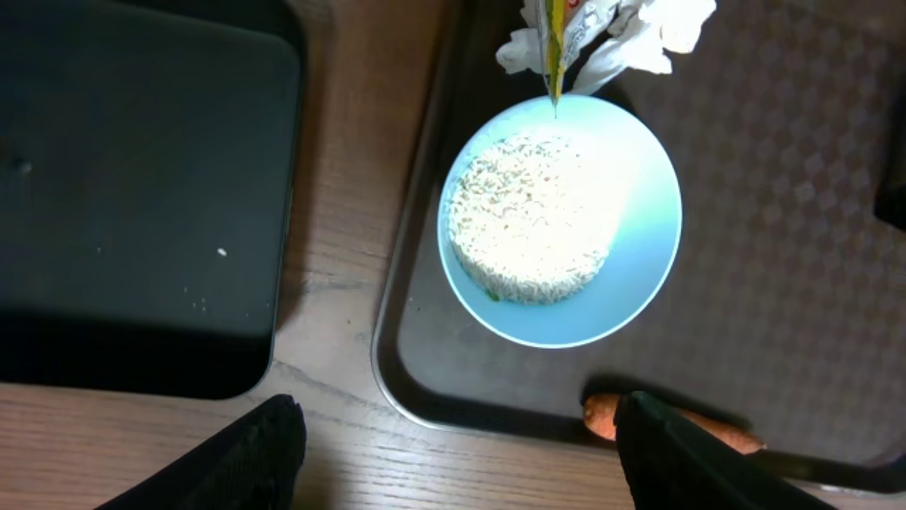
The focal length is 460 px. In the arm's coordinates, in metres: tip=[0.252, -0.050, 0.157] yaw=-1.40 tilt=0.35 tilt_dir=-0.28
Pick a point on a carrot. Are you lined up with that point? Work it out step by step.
Carrot: at (602, 403)
Spot straight below the gripper: (408, 273)
Error right in the picture ≈ 0.114 m
Error up in the picture ≈ -0.079 m
Picture right, in the arm's axes = (cos(yaw), sin(yaw)) = (cos(-1.40), sin(-1.40)) = (0.170, -0.985)
Picture up, in the arm's axes = (-sin(yaw), cos(yaw)) = (0.985, 0.170)
Move = error right × picture right + error up × picture up = 0.114 × (0.170, -0.985) + (-0.079) × (0.985, 0.170) = (-0.058, -0.126) m
Target = tip + move = (0.252, -0.050) + (-0.058, -0.126) = (0.194, -0.176) m
Length of the move = √((-0.058)² + (-0.126)²) = 0.139 m
Lined up (within 0.02 m)? 0.139 ≥ 0.02, so no
